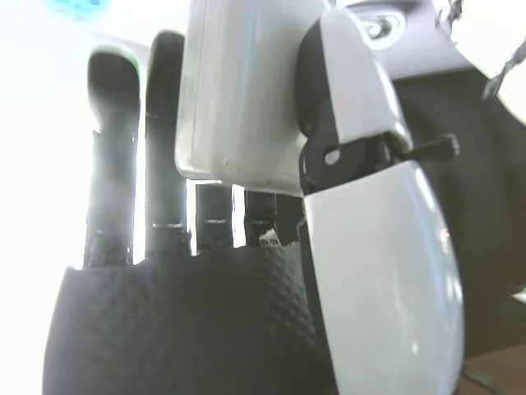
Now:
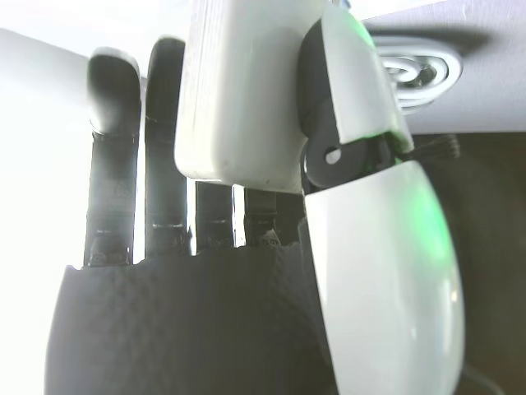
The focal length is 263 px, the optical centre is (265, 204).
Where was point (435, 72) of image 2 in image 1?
[391, 25]
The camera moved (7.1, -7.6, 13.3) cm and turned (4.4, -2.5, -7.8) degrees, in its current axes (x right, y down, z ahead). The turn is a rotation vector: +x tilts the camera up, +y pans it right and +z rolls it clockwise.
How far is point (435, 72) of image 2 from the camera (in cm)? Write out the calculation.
Same point in image 1: (391, 25)
Lens distortion: too large to triangulate
Depth ≈ 19.0 cm
